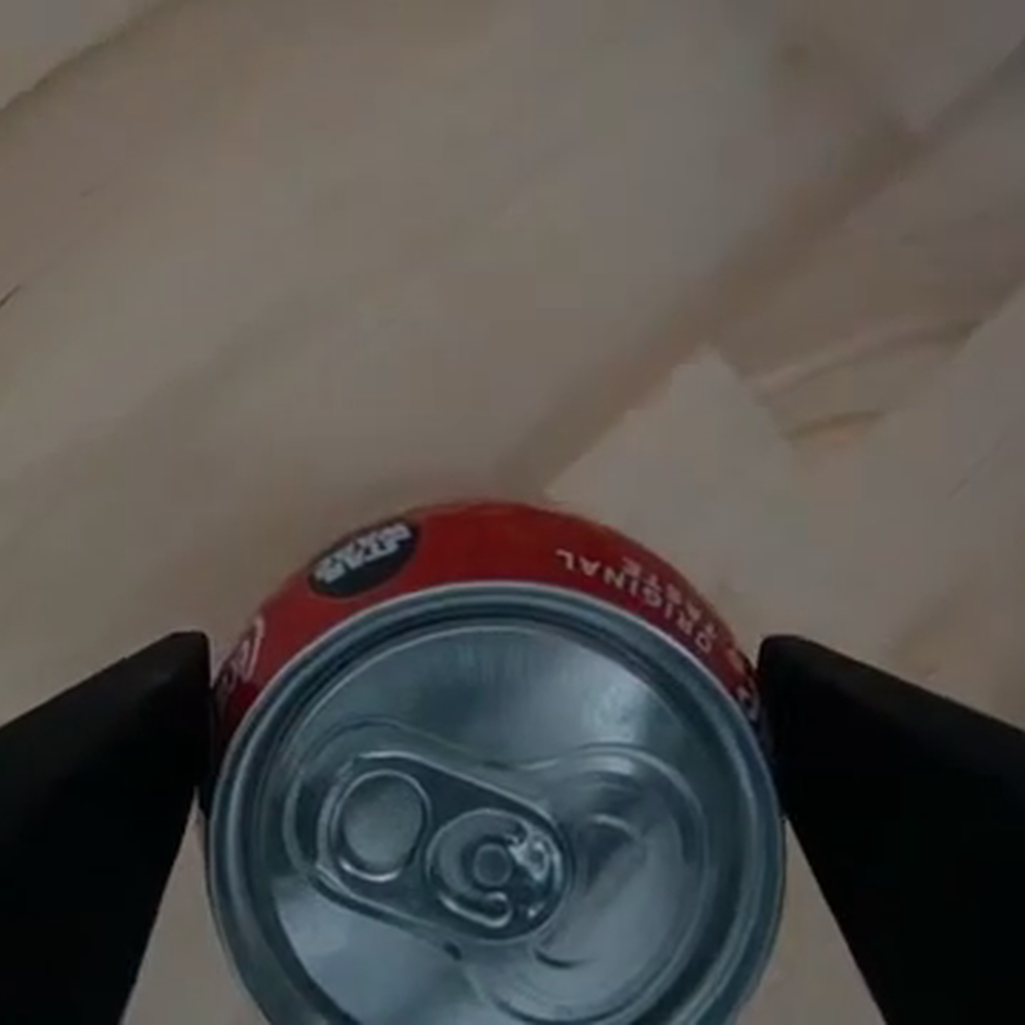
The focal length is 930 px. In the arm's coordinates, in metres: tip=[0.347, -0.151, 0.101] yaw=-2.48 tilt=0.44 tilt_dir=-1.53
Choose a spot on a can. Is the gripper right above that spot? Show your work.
Can: pixel (491, 784)
Going straight down, the gripper lands at: (490, 681)
Gap right in the picture ≈ -0.006 m
Gap up in the picture ≈ -0.006 m
Picture right, in the arm's axes = (cos(yaw), sin(yaw)) = (cos(-2.48), sin(-2.48)) = (-0.789, -0.614)
Picture up, in the arm's axes = (-sin(yaw), cos(yaw)) = (0.614, -0.789)
Move = gap right × picture right + gap up × picture up = -0.006 × (-0.789, -0.614) + (-0.006) × (0.614, -0.789) = (0.001, 0.008) m
Target = tip + move = (0.347, -0.151) + (0.001, 0.008) = (0.348, -0.143) m
Distance to move = √(0.001² + 0.008²) = 0.008 m
Lined up (within 0.02 m)? 0.008 < 0.02, so yes
